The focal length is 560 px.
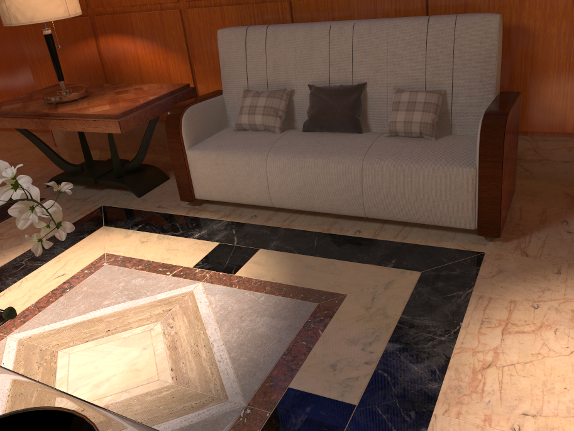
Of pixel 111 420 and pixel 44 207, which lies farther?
pixel 111 420

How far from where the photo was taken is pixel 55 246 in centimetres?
306

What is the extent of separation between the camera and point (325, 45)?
9.66 feet

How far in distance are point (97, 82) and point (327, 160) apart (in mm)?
2283

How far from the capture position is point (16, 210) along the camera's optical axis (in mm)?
1008

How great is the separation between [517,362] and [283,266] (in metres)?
1.10

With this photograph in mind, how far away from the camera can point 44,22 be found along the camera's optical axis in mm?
3356

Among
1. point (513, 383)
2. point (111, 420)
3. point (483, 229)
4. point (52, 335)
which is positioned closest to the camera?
point (111, 420)

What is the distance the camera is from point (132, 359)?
6.94 feet

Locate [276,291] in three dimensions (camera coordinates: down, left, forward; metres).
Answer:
(0.33, 0.05, 2.40)

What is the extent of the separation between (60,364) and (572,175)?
2664mm

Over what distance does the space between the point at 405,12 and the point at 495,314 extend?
1705mm

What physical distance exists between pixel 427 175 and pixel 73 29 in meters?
2.94

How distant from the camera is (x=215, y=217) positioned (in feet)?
10.3

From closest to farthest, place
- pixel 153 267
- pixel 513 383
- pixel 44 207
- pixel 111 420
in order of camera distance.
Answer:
pixel 44 207 → pixel 111 420 → pixel 513 383 → pixel 153 267

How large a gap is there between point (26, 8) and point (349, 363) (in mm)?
2643

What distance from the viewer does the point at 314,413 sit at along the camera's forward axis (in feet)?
5.78

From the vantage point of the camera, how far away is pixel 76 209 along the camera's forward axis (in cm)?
350

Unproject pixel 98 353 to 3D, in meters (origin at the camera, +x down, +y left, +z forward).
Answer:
(0.53, 0.72, 2.17)

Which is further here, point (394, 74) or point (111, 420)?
point (394, 74)

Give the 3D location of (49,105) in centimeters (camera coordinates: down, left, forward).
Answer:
(-69, 148, 348)

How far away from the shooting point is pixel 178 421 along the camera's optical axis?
1.81 metres
